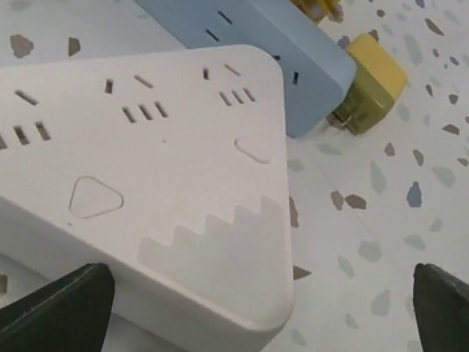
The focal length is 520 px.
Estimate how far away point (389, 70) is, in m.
0.292
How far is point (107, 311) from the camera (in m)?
0.144
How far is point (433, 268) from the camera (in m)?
0.136
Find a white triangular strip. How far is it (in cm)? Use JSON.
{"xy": [108, 172], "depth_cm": 16.1}
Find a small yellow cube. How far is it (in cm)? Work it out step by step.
Position in the image: (373, 86)
Opposite edges: (362, 133), (381, 45)
Apparent span = √((381 - 362)² + (133 - 45)²) = 90 px
Real span ≈ 5.2 cm
Distance = focal length × real span / apparent span = 520 × 5.2 / 90 = 30.0 cm
